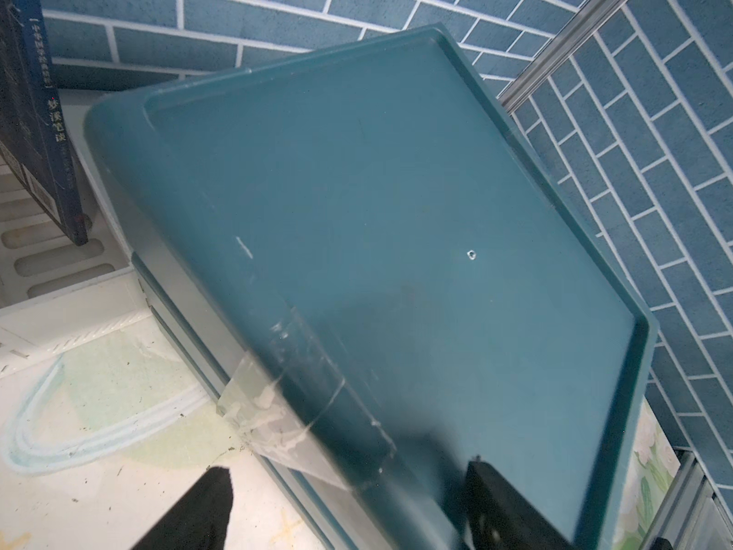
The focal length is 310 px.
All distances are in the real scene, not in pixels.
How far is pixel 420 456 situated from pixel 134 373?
254 millimetres

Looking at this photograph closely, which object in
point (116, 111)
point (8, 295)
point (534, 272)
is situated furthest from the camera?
point (8, 295)

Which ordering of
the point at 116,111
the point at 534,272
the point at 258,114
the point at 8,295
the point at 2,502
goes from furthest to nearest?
the point at 8,295 > the point at 2,502 > the point at 534,272 > the point at 258,114 > the point at 116,111

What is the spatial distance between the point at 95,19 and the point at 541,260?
1.323 feet

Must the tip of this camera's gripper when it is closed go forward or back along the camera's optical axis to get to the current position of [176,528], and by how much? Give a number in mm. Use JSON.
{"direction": "back", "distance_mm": 30}

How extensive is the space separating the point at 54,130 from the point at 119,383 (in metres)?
0.171

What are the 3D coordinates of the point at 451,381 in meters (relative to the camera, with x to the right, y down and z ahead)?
(0.030, 0.035, 0.109)

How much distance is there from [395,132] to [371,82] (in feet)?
0.085

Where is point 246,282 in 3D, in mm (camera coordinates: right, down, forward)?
(-32, 2, 80)

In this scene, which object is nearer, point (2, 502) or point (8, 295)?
point (2, 502)

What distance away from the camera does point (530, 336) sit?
141mm

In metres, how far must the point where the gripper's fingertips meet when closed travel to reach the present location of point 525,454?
0.067

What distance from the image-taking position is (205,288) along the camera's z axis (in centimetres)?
8.0

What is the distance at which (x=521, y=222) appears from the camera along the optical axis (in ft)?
0.549

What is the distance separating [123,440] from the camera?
22.0 centimetres

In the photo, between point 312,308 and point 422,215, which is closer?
point 312,308

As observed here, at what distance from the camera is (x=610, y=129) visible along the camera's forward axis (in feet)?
2.015

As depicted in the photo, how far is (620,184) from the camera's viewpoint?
62.2 centimetres

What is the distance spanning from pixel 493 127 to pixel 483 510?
0.179 meters

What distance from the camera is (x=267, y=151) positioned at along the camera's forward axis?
106mm

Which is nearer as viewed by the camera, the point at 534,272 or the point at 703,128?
the point at 534,272

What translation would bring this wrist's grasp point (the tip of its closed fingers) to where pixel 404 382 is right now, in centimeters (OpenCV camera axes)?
(1.8, -2.2, 0.6)

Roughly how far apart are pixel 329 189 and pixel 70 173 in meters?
0.194

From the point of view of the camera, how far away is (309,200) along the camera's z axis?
0.107 meters

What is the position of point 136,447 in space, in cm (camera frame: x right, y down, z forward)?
(-17.8, 12.5, 22.2)

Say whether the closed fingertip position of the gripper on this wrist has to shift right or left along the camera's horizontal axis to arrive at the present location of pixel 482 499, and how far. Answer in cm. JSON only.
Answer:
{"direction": "right", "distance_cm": 3.7}

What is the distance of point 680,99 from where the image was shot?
541 millimetres
